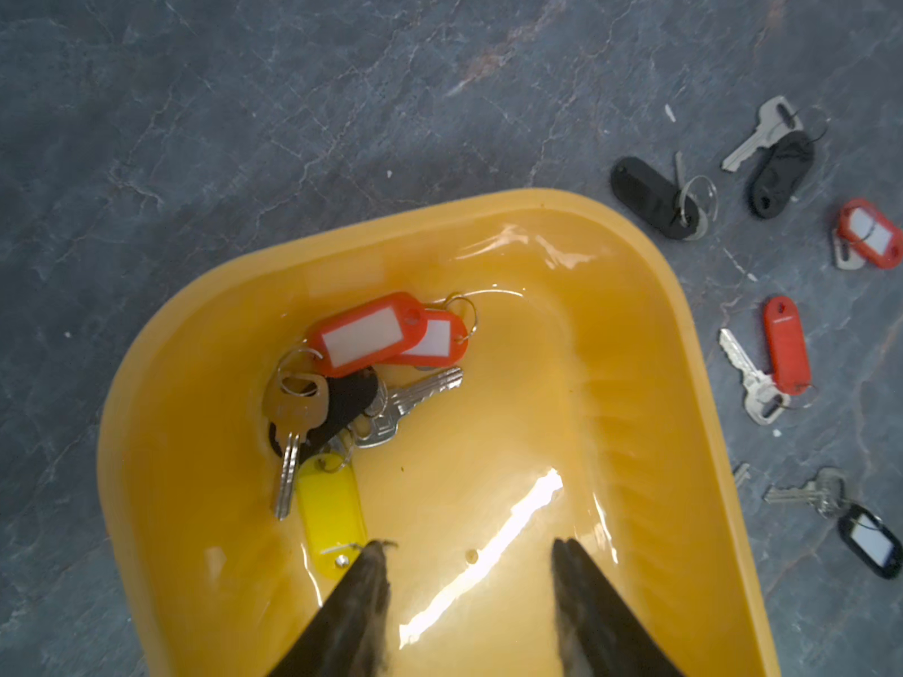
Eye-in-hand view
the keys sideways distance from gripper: 2 inches to the left
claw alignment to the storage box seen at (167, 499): 3 inches to the left; 0 inches up
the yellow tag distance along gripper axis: 2 inches
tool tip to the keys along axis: 3 inches
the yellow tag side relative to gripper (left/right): left
